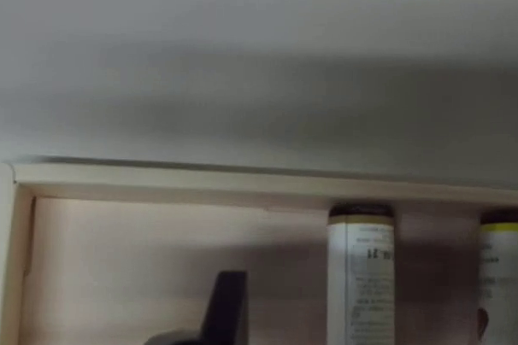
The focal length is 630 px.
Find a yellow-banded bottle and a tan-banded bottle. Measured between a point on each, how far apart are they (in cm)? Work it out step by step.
Yellow-banded bottle: at (512, 311), depth ≈ 22.8 cm
Tan-banded bottle: at (361, 301), depth ≈ 21.5 cm
Difference in the image plane ≈ 5.6 cm
Depth difference = 22.8 - 21.5 = 1.3 cm
Distance = √(difference in the image plane² + depth difference²) = √(5.6² + 1.3²) = 5.7 cm
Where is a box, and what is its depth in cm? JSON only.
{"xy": [178, 178], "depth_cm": 20.8}
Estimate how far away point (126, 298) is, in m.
0.219
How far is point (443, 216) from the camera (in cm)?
24.8
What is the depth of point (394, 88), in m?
0.257
